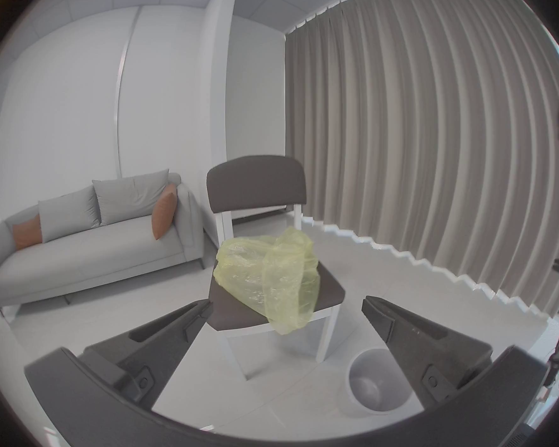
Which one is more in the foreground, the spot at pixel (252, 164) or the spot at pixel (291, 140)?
the spot at pixel (252, 164)
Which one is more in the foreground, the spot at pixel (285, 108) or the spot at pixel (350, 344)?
the spot at pixel (350, 344)
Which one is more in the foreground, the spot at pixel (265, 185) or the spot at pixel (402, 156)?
the spot at pixel (265, 185)
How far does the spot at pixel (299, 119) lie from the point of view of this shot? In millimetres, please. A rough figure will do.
~1937 millimetres
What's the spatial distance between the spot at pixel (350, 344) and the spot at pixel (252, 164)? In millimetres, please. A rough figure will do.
~923 millimetres
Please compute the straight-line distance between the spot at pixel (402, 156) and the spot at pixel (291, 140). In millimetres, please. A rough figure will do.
~1482 millimetres
